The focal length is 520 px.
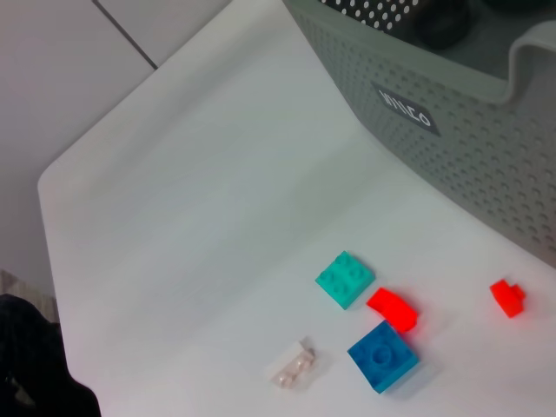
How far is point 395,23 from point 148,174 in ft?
1.03

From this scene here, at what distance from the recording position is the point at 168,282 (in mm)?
483

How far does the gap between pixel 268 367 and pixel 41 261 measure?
0.61 m

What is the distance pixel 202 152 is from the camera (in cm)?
57.1

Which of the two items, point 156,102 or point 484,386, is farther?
point 156,102

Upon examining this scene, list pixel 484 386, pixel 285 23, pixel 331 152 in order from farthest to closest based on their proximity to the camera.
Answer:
pixel 285 23, pixel 331 152, pixel 484 386

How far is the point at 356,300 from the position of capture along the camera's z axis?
367mm

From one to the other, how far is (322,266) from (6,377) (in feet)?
3.85

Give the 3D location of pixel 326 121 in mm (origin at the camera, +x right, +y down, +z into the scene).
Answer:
(40, -84, 490)

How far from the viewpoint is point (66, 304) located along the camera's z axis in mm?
551

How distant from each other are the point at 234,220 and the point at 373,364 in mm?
205

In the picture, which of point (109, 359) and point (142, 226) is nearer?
point (109, 359)

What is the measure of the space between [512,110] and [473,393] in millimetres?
168

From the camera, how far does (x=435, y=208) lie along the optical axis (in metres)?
0.37

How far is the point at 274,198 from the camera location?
0.47 meters

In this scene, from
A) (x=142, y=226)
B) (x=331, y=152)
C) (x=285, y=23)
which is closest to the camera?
(x=331, y=152)

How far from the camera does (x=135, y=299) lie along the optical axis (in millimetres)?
496

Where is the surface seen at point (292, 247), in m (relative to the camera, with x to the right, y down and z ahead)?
(0.007, 0.030, 0.426)

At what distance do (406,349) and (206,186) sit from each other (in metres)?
0.28

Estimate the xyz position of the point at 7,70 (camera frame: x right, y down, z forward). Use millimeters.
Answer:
(-348, -177, 670)

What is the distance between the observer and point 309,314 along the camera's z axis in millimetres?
381

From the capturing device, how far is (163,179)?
582 mm

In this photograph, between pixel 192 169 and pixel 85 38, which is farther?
pixel 85 38
